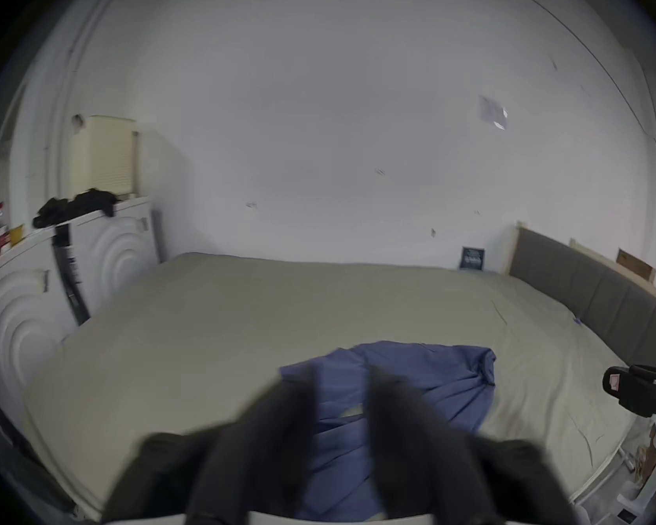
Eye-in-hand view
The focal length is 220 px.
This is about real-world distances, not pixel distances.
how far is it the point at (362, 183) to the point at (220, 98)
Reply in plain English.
The estimated distance from the point at (220, 98) to the point at (362, 183) is 89.8 cm.
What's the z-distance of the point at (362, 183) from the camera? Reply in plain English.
In this image, the depth of the point at (362, 183) is roughly 105.2 cm.
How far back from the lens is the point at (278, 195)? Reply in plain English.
In camera coordinates, the point at (278, 195) has a depth of 107.5 cm.
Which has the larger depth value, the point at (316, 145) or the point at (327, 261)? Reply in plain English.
Out of the point at (316, 145) and the point at (327, 261), the one further from the camera is the point at (327, 261).
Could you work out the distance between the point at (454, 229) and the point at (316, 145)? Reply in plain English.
The 3D distance between the point at (454, 229) and the point at (316, 145) comes to 86.9 cm.
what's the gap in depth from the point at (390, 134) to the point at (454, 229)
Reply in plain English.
The depth of the point at (454, 229) exceeds that of the point at (390, 134) by 15.6 cm.
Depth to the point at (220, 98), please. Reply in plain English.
The point at (220, 98) has a depth from the camera of 88.2 cm.
